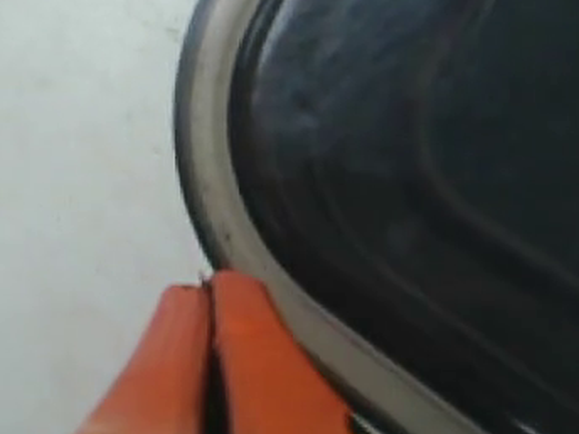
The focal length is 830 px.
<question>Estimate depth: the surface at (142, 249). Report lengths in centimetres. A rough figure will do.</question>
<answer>22</answer>
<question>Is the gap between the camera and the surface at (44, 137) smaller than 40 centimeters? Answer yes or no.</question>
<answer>yes</answer>
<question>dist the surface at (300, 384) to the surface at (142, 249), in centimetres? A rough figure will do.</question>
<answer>14</answer>
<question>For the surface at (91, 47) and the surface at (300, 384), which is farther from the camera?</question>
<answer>surface at (91, 47)</answer>
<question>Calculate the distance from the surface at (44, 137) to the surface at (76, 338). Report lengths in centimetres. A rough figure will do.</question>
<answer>6</answer>
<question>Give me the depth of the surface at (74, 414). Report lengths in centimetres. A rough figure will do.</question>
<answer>23</answer>
